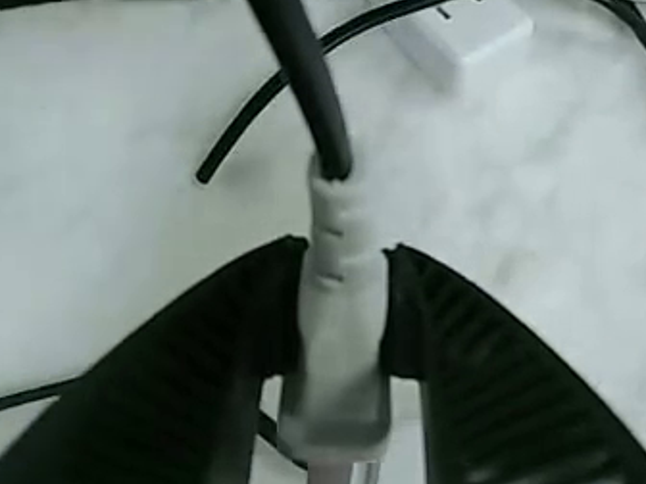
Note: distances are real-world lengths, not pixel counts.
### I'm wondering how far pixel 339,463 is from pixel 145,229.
~5.7 in

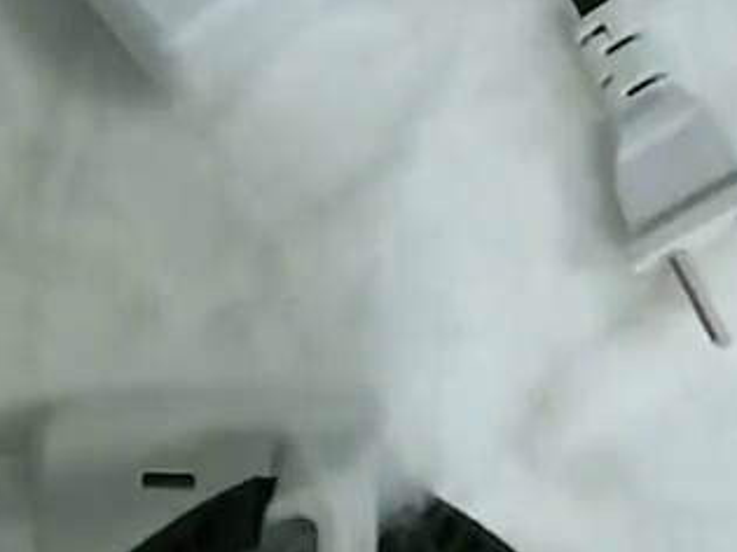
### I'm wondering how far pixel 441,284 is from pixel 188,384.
~1.4 in

